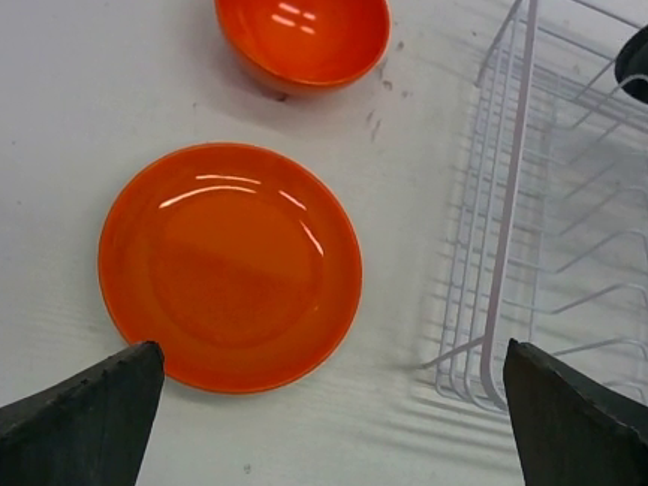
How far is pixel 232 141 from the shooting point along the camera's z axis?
39.6cm

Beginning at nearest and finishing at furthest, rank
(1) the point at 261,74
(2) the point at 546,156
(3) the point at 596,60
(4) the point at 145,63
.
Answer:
(1) the point at 261,74 < (4) the point at 145,63 < (2) the point at 546,156 < (3) the point at 596,60

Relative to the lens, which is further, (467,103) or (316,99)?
(467,103)

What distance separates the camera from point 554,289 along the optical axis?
1.390 ft

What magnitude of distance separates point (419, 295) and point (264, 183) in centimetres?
12.8

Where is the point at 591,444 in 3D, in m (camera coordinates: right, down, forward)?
(0.045, 0.034, 0.093)

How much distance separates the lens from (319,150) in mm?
411

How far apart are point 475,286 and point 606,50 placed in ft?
0.893

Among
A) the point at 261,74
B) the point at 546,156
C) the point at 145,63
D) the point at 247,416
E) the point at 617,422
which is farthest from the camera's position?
the point at 546,156

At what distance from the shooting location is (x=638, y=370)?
1.380 ft

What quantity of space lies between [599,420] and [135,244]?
298 millimetres

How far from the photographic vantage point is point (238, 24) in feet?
1.247

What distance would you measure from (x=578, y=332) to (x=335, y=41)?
0.272 meters

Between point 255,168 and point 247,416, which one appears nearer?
point 247,416

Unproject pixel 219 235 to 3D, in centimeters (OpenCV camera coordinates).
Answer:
(-6.4, -0.4, 36.5)

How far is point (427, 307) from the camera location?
39.4 cm

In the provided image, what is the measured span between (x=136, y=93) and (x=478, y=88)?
0.838 feet

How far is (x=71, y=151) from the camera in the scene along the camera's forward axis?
14.44 inches

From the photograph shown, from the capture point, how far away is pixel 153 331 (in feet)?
1.093

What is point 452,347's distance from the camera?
38.9cm

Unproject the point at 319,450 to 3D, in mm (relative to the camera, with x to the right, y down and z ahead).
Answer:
(-3, 126, 347)

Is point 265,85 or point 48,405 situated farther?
point 265,85

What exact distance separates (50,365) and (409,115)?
29.2 centimetres
